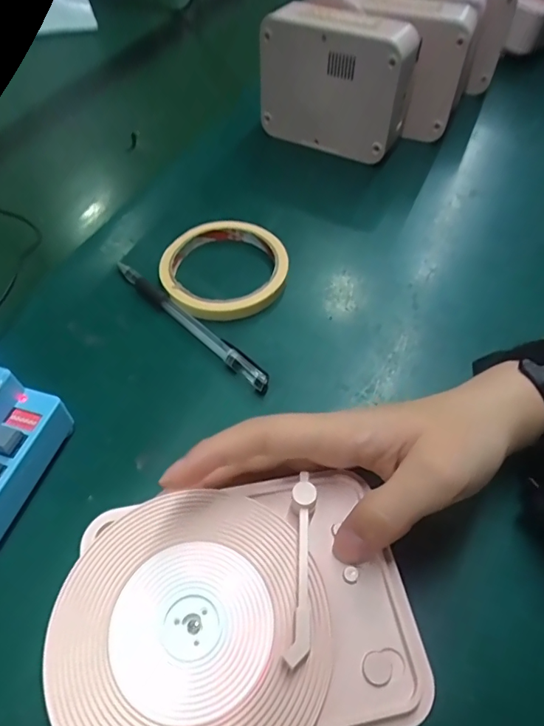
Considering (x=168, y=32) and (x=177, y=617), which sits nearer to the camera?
(x=177, y=617)

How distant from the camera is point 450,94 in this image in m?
0.41

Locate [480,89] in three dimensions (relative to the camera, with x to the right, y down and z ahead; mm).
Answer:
(216, -284, 498)

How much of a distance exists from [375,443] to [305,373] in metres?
0.11

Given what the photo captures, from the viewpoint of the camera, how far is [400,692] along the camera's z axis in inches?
6.28

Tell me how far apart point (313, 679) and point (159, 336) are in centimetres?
21.8

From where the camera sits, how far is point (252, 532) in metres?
0.19

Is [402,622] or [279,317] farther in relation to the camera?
[279,317]

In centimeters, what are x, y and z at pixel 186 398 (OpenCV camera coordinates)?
(-5.2, 2.2, 28.3)

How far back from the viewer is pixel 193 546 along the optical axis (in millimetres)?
185

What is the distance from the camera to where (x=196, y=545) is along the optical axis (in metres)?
0.18

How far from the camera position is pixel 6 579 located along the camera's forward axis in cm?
23.1

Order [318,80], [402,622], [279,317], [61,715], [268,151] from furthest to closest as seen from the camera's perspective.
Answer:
[268,151]
[318,80]
[279,317]
[402,622]
[61,715]

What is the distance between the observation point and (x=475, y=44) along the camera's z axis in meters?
0.45

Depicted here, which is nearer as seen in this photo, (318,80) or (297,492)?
(297,492)

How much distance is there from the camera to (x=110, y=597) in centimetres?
17.3

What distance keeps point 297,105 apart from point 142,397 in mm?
315

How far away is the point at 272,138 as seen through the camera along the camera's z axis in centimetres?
46.6

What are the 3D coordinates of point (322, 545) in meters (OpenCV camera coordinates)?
(0.021, 0.076, 0.194)

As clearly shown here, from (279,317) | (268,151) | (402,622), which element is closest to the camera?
(402,622)

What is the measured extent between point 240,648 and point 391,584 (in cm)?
6.3

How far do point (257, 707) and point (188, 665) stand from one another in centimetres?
2.7

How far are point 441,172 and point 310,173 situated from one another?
0.12 m
